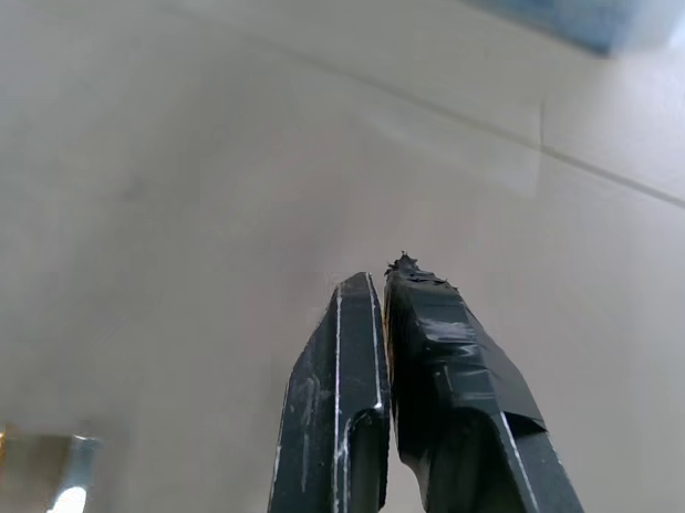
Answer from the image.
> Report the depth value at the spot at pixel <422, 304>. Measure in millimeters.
73 millimeters
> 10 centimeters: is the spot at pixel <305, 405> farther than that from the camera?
no
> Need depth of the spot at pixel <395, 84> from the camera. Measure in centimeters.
24.6 centimeters
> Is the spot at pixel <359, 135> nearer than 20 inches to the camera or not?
yes
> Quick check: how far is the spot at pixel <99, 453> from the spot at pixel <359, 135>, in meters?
0.178 meters
